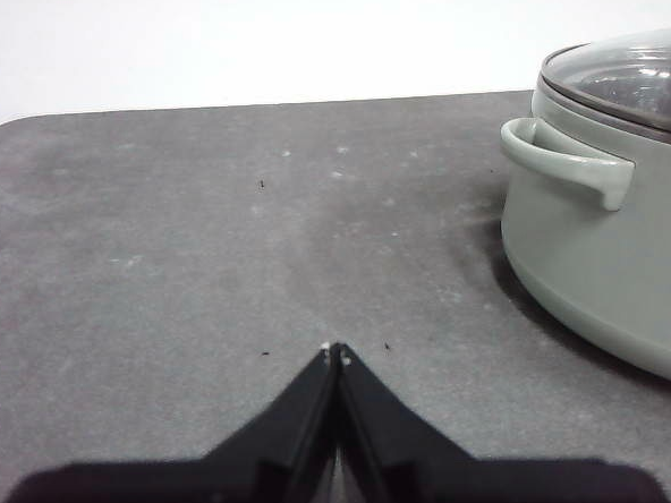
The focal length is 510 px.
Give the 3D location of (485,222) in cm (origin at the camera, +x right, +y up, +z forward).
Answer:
(12.7, 2.4, 43.5)

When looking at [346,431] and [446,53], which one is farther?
[446,53]

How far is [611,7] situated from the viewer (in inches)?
28.94

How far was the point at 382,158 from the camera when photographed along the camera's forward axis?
0.561 metres

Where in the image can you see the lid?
(634, 81)

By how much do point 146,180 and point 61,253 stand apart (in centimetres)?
13.9

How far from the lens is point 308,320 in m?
0.328

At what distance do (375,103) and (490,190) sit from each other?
0.992 ft

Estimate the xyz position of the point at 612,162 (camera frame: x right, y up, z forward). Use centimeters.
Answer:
(12.5, 4.0, 23.4)

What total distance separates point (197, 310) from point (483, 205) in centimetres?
26.8

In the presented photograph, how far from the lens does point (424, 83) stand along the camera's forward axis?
2.495 ft

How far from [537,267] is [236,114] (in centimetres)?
51.0

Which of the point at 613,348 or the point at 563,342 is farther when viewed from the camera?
the point at 563,342

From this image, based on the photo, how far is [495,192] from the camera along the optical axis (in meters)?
0.485

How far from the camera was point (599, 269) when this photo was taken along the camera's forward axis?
261mm

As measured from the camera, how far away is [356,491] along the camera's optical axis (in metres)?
0.096

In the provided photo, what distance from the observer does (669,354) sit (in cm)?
24.9

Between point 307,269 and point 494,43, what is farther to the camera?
point 494,43
